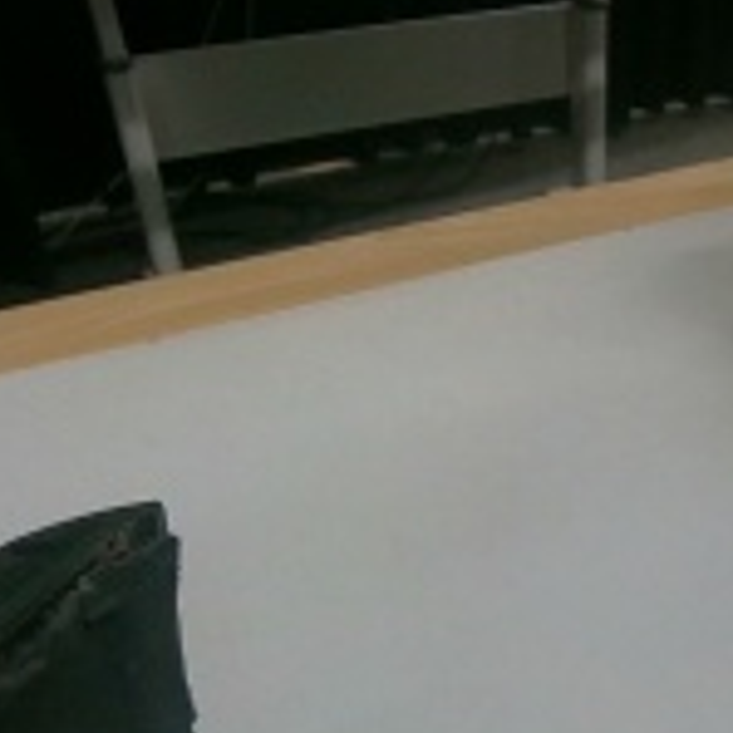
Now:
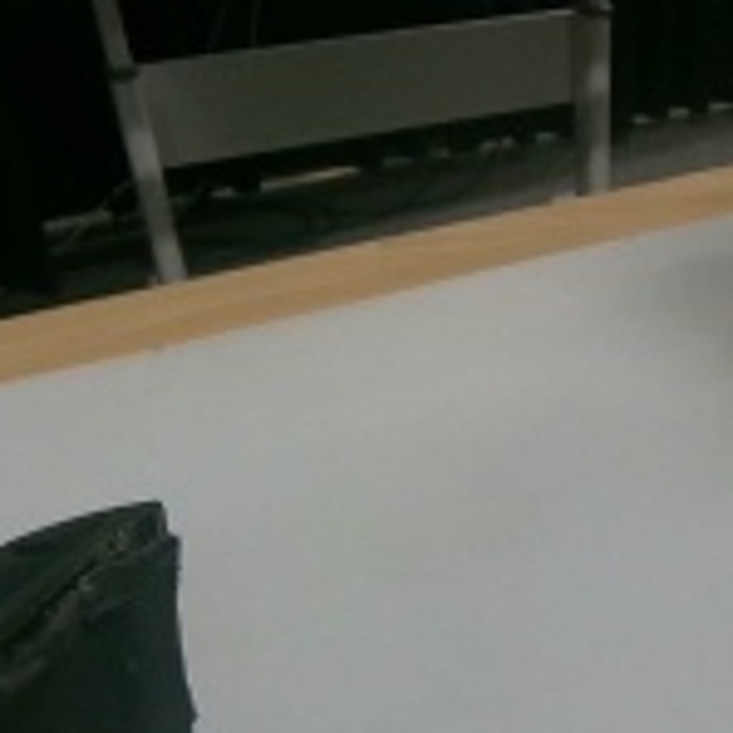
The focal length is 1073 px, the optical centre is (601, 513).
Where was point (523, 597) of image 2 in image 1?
[523, 588]
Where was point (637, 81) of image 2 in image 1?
[633, 74]
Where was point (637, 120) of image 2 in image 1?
[633, 114]
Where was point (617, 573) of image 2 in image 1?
[617, 564]
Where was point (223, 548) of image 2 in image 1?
[219, 542]
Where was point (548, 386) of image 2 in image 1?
[547, 377]
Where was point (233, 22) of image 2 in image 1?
[228, 14]
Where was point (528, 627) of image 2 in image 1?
[528, 617]
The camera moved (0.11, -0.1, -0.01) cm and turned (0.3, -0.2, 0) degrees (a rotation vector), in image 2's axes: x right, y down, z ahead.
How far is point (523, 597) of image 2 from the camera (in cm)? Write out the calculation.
Same point in image 1: (523, 588)
Lens distortion: small
With the camera's turn undone = (523, 588) rotated by (-0.3, 0.2, 0) degrees = (527, 594)
Shift in x = 527 − 523 = 4 px, too small to triangulate
Depth ≈ 27.8 cm
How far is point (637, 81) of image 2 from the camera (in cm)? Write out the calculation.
Same point in image 1: (633, 74)
Lens distortion: small
With the camera's turn undone = (633, 74) rotated by (-0.3, 0.2, 0) degrees = (637, 80)
Shift in y = 80 − 81 = -1 px, too small to triangulate
Depth ≈ 242.8 cm
